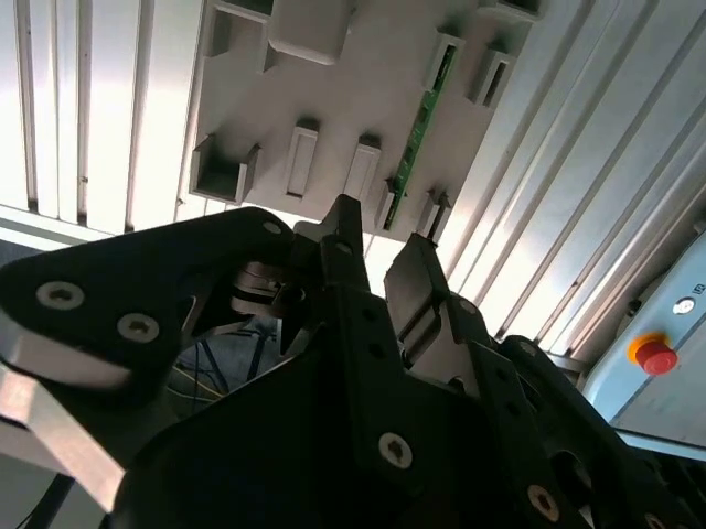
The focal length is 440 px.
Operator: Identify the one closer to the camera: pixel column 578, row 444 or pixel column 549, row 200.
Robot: pixel column 578, row 444
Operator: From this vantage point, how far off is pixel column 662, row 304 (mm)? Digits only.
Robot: 366
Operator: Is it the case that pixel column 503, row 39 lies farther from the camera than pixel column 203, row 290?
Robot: yes
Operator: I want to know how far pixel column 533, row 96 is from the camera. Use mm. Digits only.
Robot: 317
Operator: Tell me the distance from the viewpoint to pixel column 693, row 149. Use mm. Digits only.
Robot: 335
